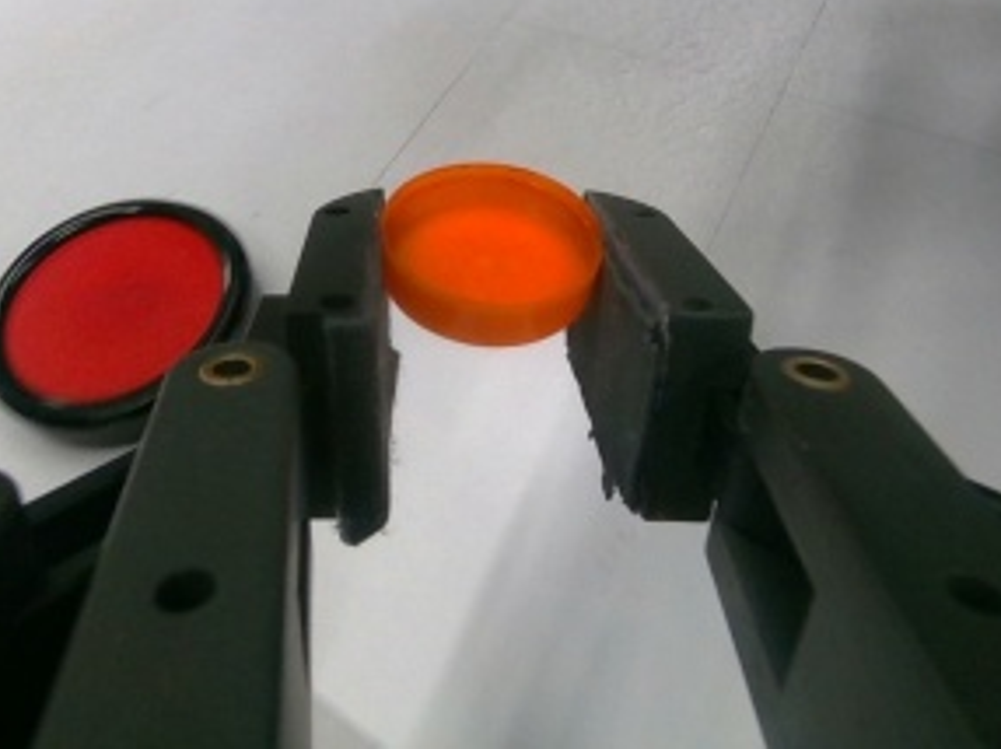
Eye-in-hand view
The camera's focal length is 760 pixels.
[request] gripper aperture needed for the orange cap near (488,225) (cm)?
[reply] 2.3 centimeters
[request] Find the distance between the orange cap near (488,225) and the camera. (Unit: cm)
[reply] 8.6 centimeters
